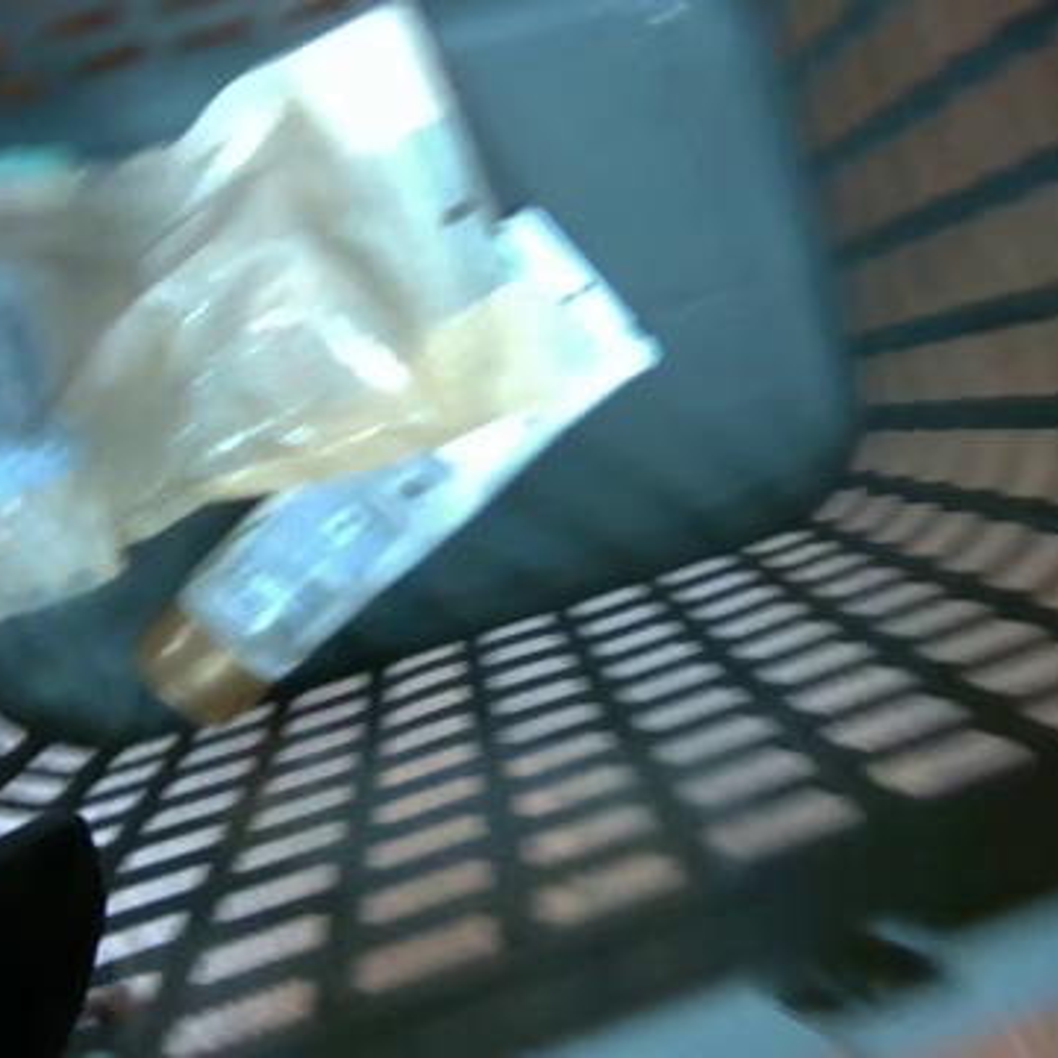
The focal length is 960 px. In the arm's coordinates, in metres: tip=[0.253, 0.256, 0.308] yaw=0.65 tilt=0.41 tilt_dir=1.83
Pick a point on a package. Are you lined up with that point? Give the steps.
Package: pixel (163, 333)
Where the gripper would land: (466, 561)
Offset right in the image ≈ -0.103 m
Offset up in the image ≈ 0.082 m
Image right, in the arm's axes = (cos(yaw), sin(yaw)) = (cos(0.65), sin(0.65)) = (0.796, 0.605)
Image up, in the arm's axes = (-sin(yaw), cos(yaw)) = (-0.605, 0.796)
Move = offset right · image right + offset up · image up = -0.103 · (0.796, 0.605) + 0.082 · (-0.605, 0.796) = (-0.132, 0.003) m
Target = tip + move = (0.253, 0.256) + (-0.132, 0.003) = (0.121, 0.259) m
Length of the move = √((-0.132)² + 0.003²) = 0.132 m
Lined up (within 0.02 m)? 0.132 ≥ 0.02, so no
